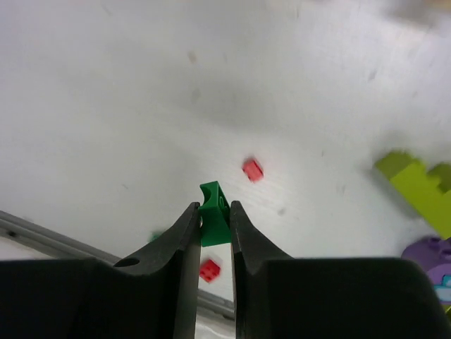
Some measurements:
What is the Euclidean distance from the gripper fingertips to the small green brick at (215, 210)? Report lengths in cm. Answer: About 0.7 cm.
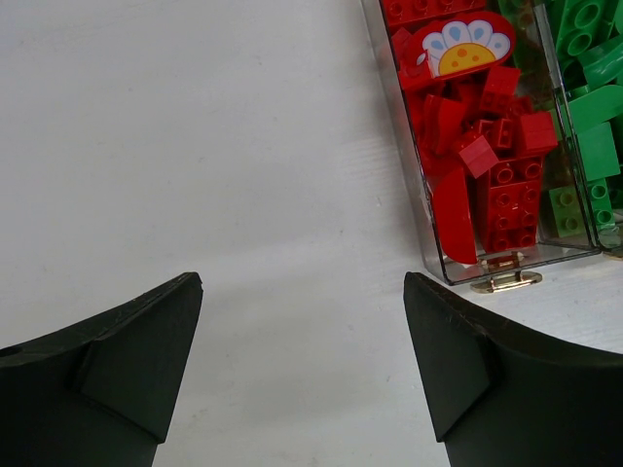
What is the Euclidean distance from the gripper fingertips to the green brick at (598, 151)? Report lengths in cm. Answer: About 19.7 cm.
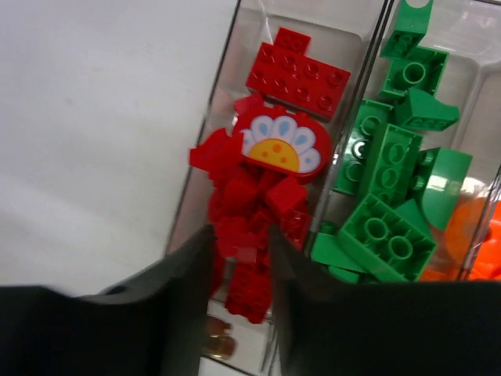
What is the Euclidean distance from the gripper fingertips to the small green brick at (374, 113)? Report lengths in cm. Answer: About 12.6 cm.
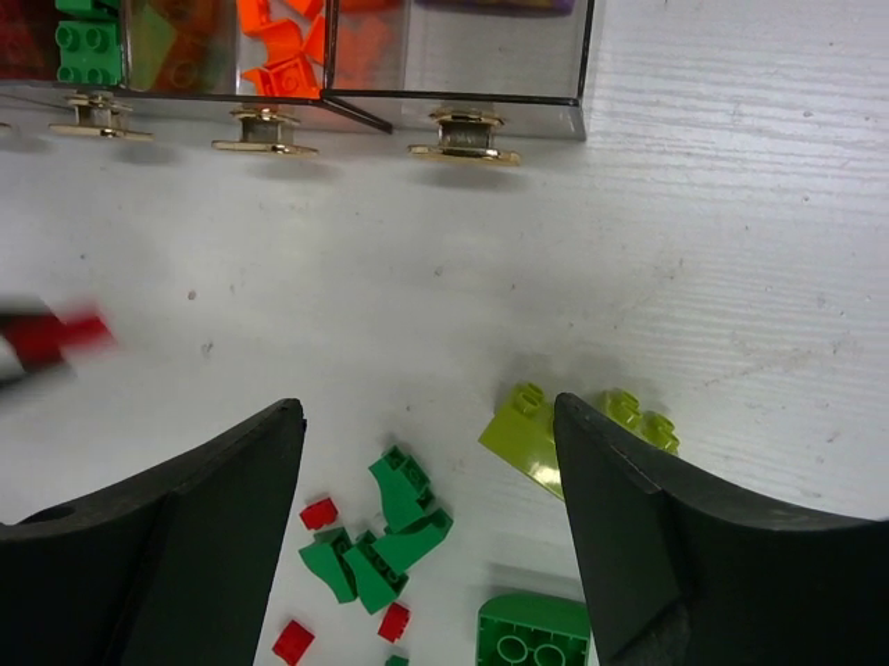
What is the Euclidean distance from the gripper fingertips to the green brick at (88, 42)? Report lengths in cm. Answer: About 22.6 cm.
